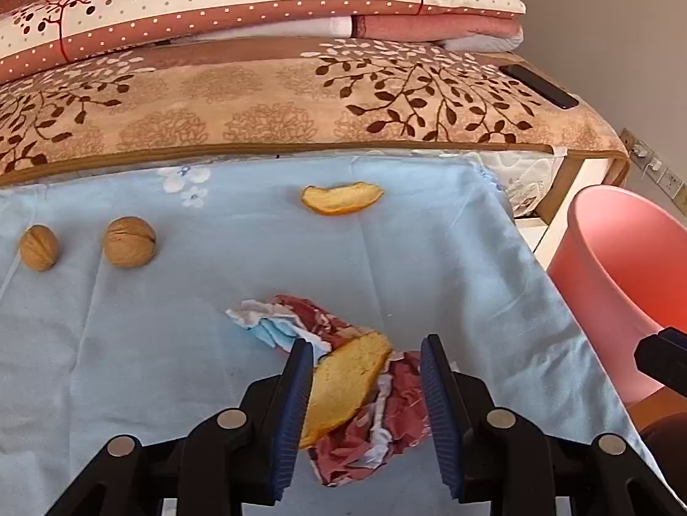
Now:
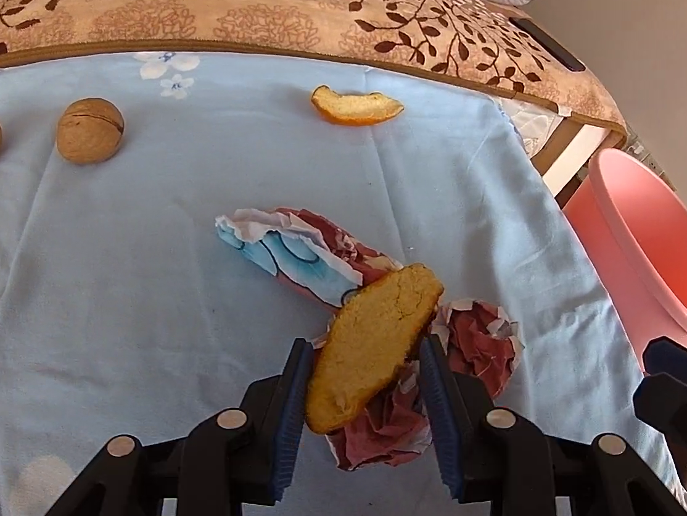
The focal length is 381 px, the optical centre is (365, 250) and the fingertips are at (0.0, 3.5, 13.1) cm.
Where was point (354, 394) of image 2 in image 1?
[320, 429]
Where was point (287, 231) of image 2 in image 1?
[274, 317]
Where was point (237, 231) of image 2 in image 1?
[241, 318]
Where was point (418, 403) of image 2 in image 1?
[372, 430]
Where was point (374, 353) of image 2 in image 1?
[341, 400]
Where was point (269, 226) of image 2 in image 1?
[262, 314]
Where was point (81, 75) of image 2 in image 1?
[116, 191]
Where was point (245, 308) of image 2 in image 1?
[254, 370]
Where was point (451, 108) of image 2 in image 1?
[431, 181]
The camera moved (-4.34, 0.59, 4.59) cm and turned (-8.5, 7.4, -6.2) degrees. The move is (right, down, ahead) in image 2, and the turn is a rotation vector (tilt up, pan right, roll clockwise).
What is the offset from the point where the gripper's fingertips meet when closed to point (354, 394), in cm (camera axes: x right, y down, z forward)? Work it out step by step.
In image 1: (320, 429)
Lens distortion: significant, but it mostly cancels in the depth
Corrected for the turn = (320, 429) rotated by (8.5, -7.4, 6.2) degrees = (257, 360)
Disparity in x = 257 - 354 = -97 px
Pixels from centre = 257 - 365 = -108 px
Depth = (focal length × move right - pixels from centre × move ahead) / disparity = (381 × (-4.34) - (-108) × 4.59) / (-97) = (-1653.54 - (-495.72)) / (-97) = -1157.82 / (-97) = 11.9 cm
Right of the camera ≈ -0.4 cm
Down from the camera ≈ 4.7 cm
From the fingertips = (right, down, depth) - fingertips = (-0.4, 4.7, 11.9) - (0.0, 3.5, 13.1) = (-0.4, 1.2, -1.2) cm
Between the fingers? yes
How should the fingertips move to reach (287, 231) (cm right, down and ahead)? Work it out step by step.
In image 1: (274, 317)
Lens distortion: small
Corrected for the turn = (274, 317) rotated by (8.5, -7.4, 6.2) degrees = (218, 248)
Disparity in x = 218 - 287 = -69 px
Pixels from centre = 218 - 365 = -147 px
Depth = (focal length × move right - pixels from centre × move ahead) / disparity = (381 × (-4.34) - (-147) × 4.59) / (-69) = (-1653.54 - (-674.73)) / (-69) = -978.81 / (-69) = 14.2 cm
Right of the camera = (x - centre x) × depth / focal length = (287 - 365) × 14.2 / 381 = -2.9 cm
Down from the camera = (y - centre y) × depth / focal length = (231 - 250) × 14.2 / 381 = -0.7 cm
From the fingertips = (right, down, depth) - fingertips = (-2.9, -0.7, 14.2) - (0.0, 3.5, 13.1) = (-2.9, -4.2, 1.1) cm
Between the fingers? no
